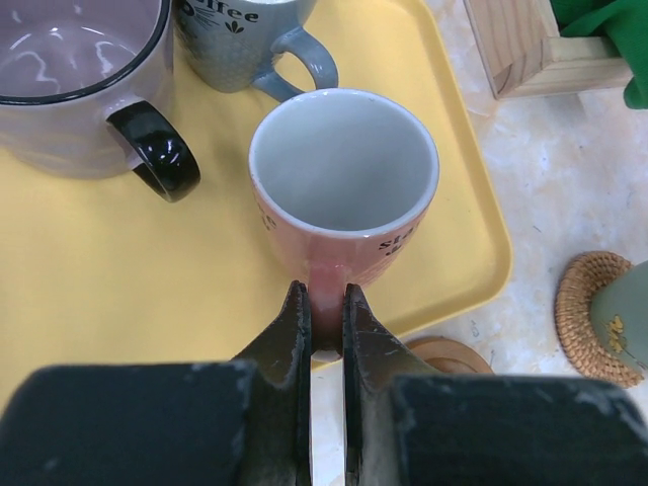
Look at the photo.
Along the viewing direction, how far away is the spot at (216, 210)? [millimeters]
211

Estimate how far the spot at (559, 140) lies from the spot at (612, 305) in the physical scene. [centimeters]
13.1

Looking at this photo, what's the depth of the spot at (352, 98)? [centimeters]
15.4

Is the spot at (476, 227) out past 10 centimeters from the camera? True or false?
True.

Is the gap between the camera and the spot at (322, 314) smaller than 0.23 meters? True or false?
True.

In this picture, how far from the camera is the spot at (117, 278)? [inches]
7.5

